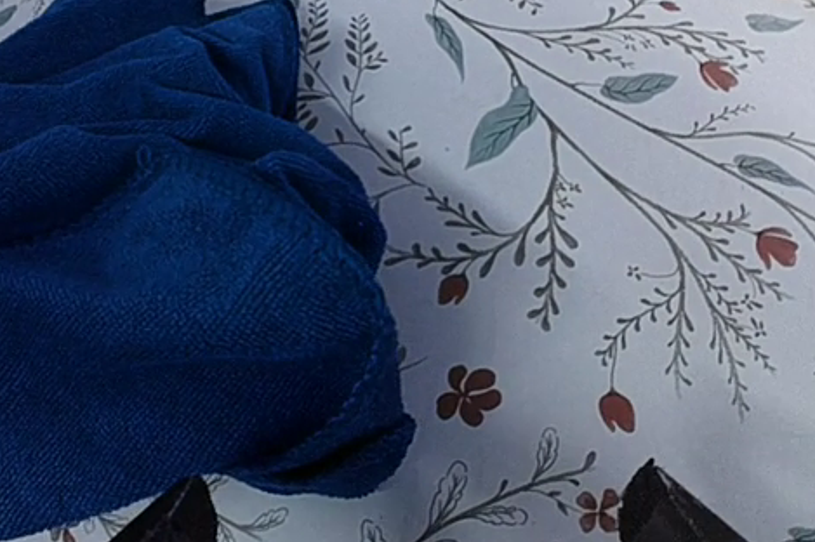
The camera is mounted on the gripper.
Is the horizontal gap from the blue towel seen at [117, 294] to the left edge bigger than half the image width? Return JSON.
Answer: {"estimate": "no"}
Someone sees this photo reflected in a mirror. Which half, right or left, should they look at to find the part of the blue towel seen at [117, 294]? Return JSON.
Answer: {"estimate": "right"}
